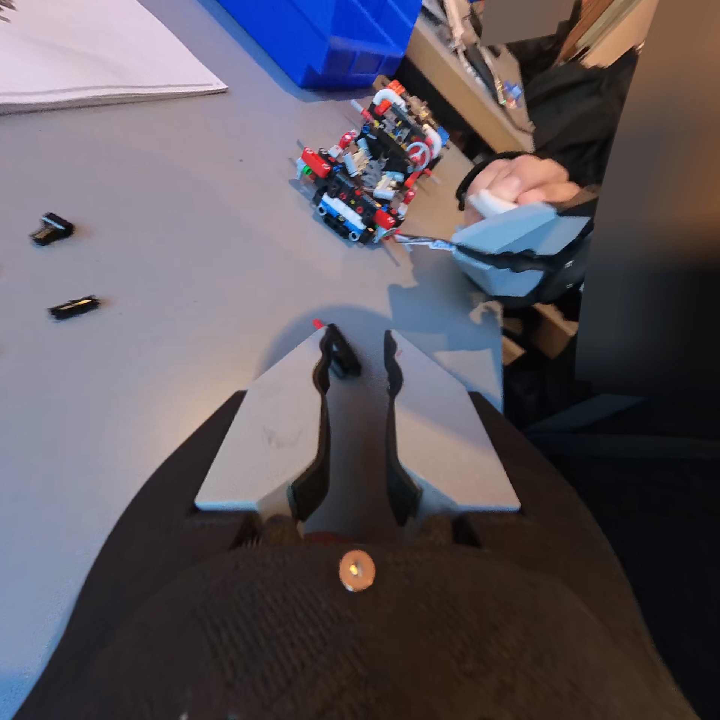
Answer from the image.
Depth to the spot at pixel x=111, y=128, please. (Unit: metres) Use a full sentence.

Relative to the camera, the spot at pixel x=111, y=128 sits at a depth of 0.177 m.

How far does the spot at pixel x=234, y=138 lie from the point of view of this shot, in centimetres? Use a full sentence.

Seen from the camera, the spot at pixel x=234, y=138 lies at a depth of 23.2 cm.

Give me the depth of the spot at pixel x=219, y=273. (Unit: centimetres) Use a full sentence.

From the viewpoint of this photo, the spot at pixel x=219, y=273 is 17.6 cm away.

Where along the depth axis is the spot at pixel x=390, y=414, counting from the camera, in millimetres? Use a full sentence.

The estimated depth of the spot at pixel x=390, y=414 from the camera is 87 mm.

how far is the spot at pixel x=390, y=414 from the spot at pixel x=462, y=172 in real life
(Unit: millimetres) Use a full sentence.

The distance of the spot at pixel x=462, y=172 from the spot at pixel x=390, y=414 is about 546 mm.

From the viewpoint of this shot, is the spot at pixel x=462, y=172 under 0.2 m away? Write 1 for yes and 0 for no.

0

